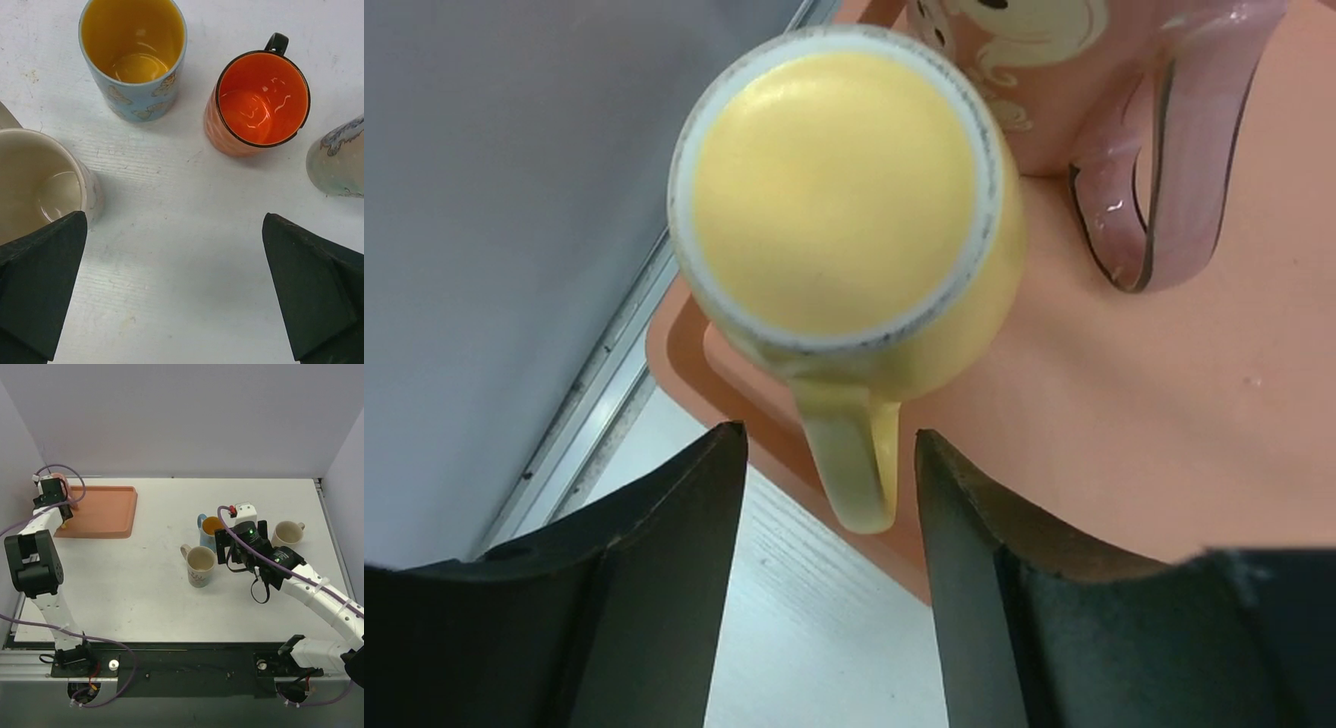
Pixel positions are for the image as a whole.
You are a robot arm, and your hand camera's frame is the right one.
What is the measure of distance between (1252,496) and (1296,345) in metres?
0.051

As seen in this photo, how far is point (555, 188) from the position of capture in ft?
0.655

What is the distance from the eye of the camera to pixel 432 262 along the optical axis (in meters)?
0.176

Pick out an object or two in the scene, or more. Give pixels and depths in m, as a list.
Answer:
- salmon plastic tray (1215, 440): 0.194 m
- pale yellow ceramic mug (836, 197): 0.096 m

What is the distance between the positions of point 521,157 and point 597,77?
3.5 centimetres

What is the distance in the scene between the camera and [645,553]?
0.263 feet

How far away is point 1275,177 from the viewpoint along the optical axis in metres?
0.188

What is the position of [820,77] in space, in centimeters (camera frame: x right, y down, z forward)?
(-0.4, -4.7, 9.6)

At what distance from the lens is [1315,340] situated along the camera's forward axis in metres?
0.188

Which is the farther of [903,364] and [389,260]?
[389,260]

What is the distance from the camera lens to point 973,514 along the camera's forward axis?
0.089 m

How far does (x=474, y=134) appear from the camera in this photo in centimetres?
16.1

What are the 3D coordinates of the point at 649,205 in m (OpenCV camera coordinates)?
(-0.079, -0.067, 0.240)

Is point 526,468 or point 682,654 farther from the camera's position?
point 526,468

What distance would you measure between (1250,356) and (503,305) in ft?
0.835

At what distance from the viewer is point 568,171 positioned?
200 mm

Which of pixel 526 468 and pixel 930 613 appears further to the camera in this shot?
pixel 526 468

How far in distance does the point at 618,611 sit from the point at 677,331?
0.449 feet
